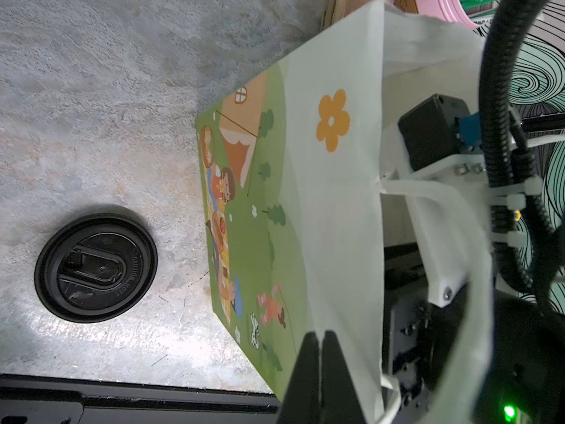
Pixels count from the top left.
Does the black lid lie left or right of the jaws?
left
How far should I advance the hand so its fingertips are level with the black lid? Give it in cm. Just the number.
13.2
